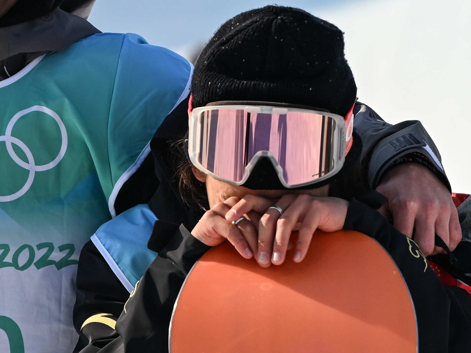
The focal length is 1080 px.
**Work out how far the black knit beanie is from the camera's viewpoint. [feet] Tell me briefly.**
The black knit beanie lies at roughly 4.4 feet from the camera.

